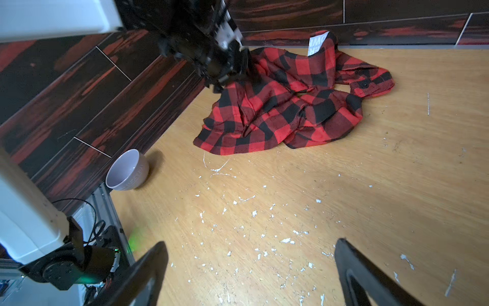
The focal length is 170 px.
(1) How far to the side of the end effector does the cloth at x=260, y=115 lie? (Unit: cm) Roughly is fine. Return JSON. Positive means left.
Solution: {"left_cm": -4}
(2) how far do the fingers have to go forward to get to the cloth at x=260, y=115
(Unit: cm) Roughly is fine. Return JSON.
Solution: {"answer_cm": 35}
